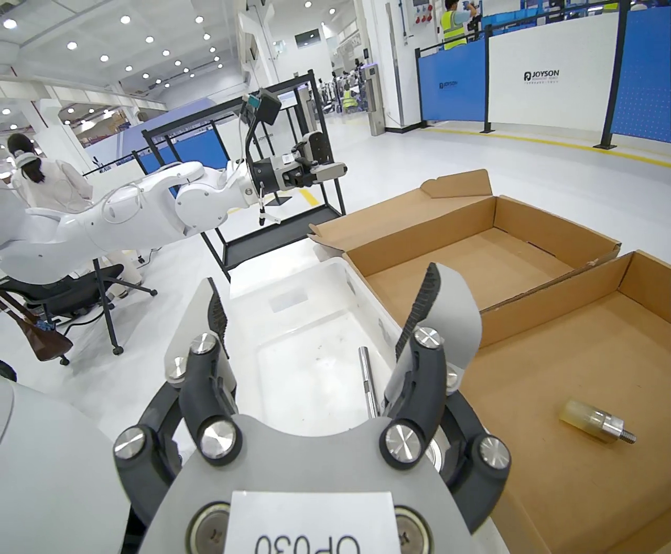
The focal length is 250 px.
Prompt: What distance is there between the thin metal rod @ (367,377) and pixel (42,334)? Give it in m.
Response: 2.152 metres

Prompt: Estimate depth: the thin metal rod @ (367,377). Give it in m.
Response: 0.323 metres

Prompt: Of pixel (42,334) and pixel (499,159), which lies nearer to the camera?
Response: pixel (42,334)

